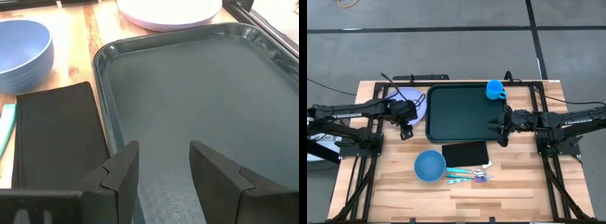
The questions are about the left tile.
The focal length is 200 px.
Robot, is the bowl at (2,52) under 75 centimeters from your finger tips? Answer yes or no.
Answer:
Yes.
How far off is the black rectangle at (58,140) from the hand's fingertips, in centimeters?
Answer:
It's 22.3 centimeters.
